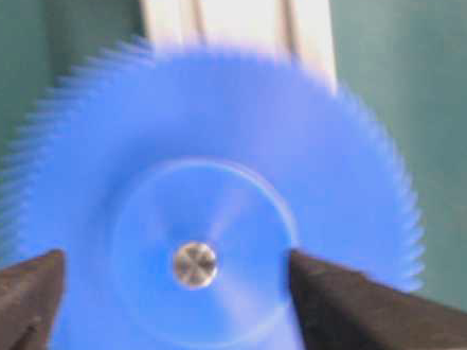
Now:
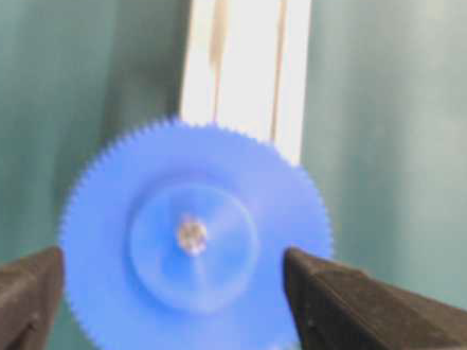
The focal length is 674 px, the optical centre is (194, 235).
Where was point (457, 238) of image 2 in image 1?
out of view
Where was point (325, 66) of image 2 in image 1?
out of view
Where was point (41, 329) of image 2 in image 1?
on the gripper
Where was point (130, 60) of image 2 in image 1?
out of view
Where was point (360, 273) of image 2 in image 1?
on the gripper
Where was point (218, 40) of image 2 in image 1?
out of view
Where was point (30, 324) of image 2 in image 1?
on the gripper
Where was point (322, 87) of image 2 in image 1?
out of view
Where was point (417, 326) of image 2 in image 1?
on the gripper
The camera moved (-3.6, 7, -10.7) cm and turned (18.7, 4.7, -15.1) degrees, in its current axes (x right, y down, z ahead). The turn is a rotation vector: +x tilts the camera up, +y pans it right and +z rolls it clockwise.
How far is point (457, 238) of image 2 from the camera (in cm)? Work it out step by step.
Match in image 1: out of view, so can't triangulate
Estimated depth ~ 34.8 cm
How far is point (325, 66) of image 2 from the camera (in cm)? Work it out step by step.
Match in image 1: out of view, so can't triangulate
Estimated depth ~ 37.6 cm
